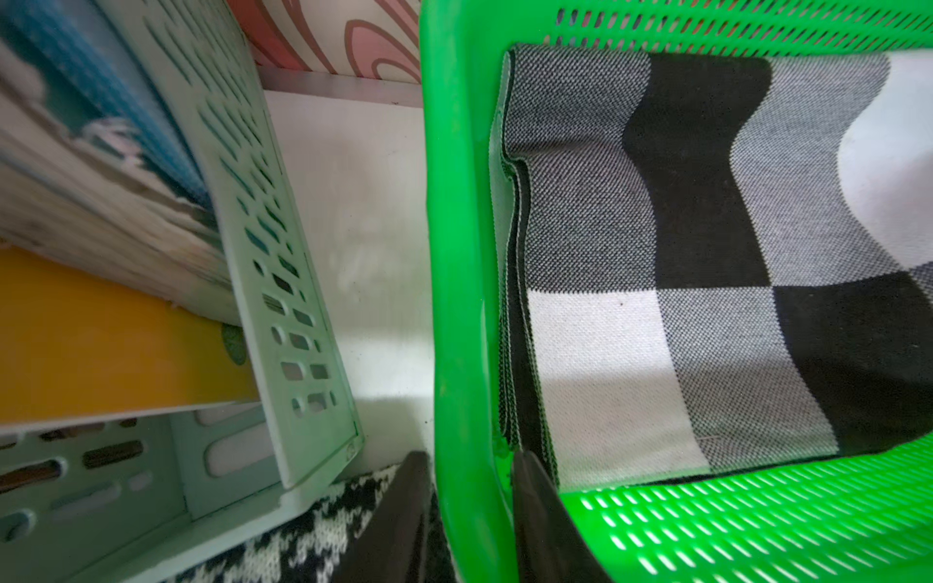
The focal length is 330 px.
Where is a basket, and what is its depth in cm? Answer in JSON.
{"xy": [756, 537], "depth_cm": 12.1}
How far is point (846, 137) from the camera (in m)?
0.20
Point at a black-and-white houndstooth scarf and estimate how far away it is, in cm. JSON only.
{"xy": [714, 215], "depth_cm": 19.2}
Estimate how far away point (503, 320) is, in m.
0.17
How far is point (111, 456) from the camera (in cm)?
12.7
